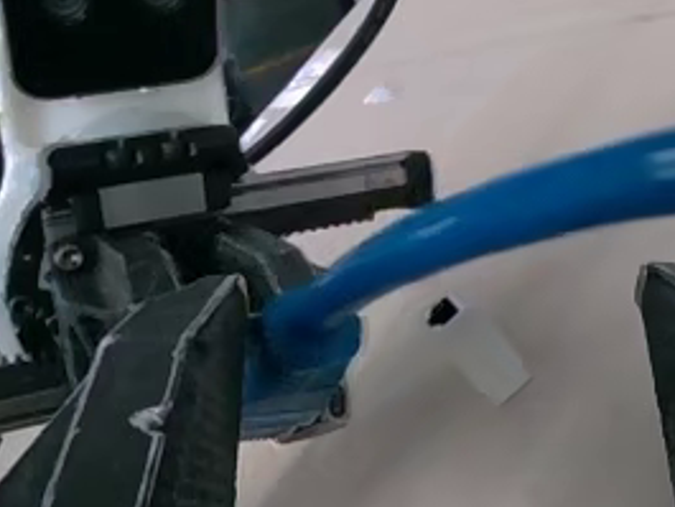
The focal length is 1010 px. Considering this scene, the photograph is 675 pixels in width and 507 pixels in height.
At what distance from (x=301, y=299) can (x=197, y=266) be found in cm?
7.8

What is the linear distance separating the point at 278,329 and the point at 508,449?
188 mm

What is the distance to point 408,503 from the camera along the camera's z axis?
0.307 meters

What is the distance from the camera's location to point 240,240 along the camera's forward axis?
19.2 centimetres

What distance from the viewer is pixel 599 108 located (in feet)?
1.284

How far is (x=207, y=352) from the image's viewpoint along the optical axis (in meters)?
0.086

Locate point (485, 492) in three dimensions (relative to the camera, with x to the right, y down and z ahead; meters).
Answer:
(0.042, 0.067, 0.287)

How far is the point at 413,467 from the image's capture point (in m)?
0.316

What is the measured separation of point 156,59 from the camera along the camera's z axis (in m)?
0.203

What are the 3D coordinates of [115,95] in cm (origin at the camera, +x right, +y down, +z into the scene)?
(-4.5, -3.2, 20.4)

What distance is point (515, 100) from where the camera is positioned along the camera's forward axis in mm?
445

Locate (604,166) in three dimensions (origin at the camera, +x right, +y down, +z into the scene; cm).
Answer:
(2.1, -0.7, 8.0)

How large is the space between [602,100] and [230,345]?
0.327 metres

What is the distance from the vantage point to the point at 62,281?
7.28 inches

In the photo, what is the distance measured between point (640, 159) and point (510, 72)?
0.407 m

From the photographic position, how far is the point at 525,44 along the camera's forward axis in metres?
0.481
